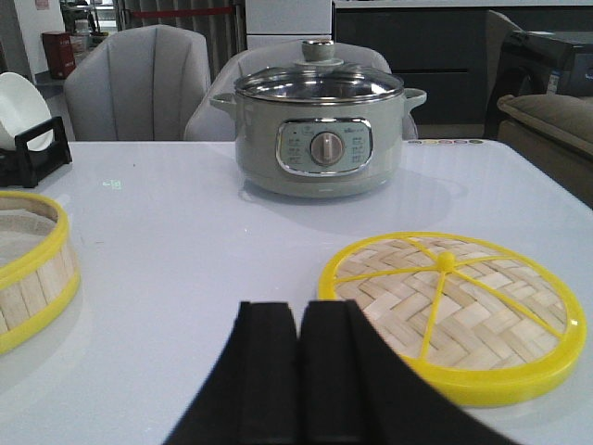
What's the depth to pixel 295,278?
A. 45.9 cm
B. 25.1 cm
A.
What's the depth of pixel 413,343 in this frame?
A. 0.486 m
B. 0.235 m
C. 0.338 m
C.
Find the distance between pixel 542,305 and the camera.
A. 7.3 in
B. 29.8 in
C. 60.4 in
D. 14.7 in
D.
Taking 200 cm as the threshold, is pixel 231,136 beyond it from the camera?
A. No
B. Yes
A.
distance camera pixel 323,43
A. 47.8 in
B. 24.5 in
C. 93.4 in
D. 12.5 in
B.
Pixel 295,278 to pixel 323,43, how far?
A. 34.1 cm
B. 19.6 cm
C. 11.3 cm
A.
